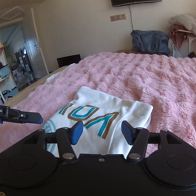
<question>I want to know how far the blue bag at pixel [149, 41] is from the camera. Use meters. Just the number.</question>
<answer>1.19</answer>
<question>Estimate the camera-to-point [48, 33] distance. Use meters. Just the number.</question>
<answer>2.13</answer>
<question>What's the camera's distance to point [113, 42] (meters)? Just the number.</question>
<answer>1.65</answer>
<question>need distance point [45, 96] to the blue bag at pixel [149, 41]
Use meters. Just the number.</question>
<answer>1.36</answer>
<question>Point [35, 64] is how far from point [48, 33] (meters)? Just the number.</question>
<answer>1.10</answer>
